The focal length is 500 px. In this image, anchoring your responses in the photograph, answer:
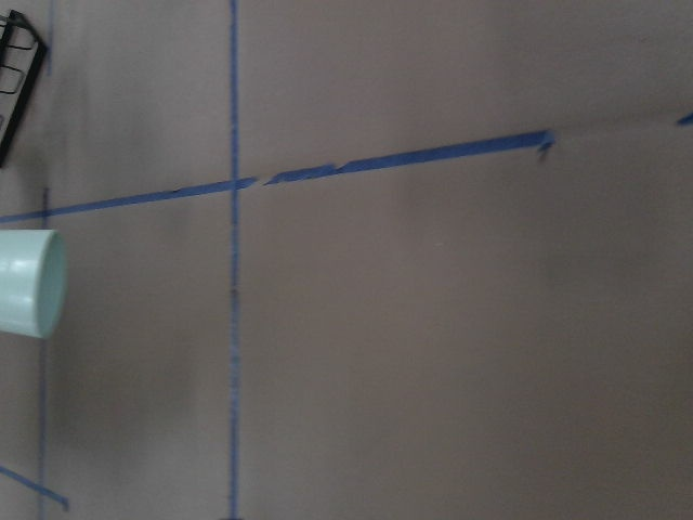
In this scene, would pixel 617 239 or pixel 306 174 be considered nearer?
pixel 617 239

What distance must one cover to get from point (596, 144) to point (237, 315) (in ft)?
1.14

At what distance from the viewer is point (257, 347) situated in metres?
0.48

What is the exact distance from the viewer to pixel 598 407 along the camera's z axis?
313 millimetres

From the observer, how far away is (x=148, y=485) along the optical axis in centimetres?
56.7

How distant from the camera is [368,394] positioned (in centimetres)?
40.9

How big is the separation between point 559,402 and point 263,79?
0.39 meters

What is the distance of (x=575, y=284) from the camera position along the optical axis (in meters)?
0.32

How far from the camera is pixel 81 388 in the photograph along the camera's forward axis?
65.9 centimetres

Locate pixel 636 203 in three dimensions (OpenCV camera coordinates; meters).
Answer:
(0.177, -0.034, 0.307)

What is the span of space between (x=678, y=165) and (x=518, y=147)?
3.79 inches

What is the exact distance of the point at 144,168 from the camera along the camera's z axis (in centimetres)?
59.8

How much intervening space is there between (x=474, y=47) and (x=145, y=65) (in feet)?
1.38

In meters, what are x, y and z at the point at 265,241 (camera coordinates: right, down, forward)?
(-0.079, -0.017, 0.480)

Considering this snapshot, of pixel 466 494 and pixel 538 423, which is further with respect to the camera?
pixel 466 494

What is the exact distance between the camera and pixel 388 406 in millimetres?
397

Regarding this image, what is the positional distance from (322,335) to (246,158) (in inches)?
7.67

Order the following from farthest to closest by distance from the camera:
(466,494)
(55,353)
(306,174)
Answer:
(55,353) → (306,174) → (466,494)

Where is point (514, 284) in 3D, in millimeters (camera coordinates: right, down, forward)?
(115, 18, 346)

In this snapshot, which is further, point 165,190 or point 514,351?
point 165,190

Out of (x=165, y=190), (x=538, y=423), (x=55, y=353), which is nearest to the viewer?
(x=538, y=423)

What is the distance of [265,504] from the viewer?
0.47 metres

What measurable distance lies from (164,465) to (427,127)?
1.489 feet
